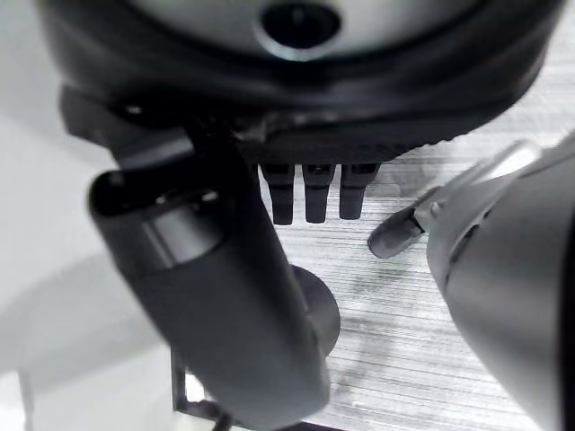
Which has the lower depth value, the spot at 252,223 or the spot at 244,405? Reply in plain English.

In the comparison between the spot at 252,223 and the spot at 244,405, the closer to the camera is the spot at 252,223.

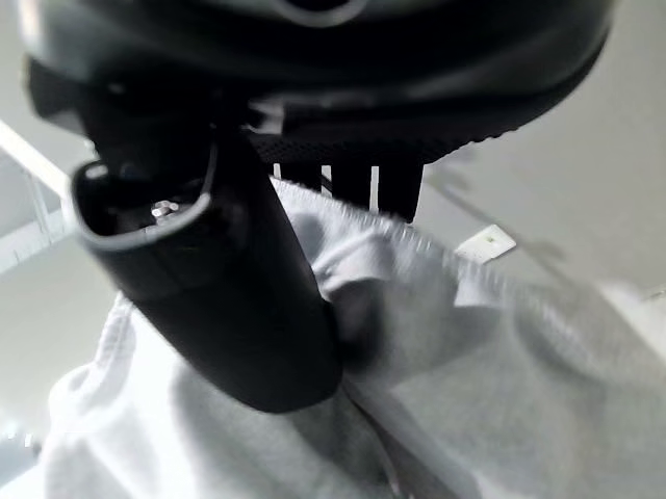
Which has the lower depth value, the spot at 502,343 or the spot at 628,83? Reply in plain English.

In the comparison between the spot at 502,343 and the spot at 628,83, the closer to the camera is the spot at 502,343.

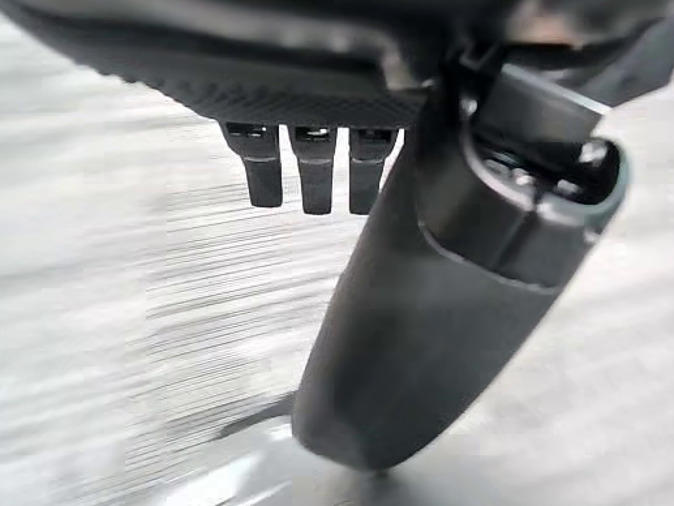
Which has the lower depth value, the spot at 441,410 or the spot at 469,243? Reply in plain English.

In the comparison between the spot at 441,410 and the spot at 469,243, the closer to the camera is the spot at 469,243.

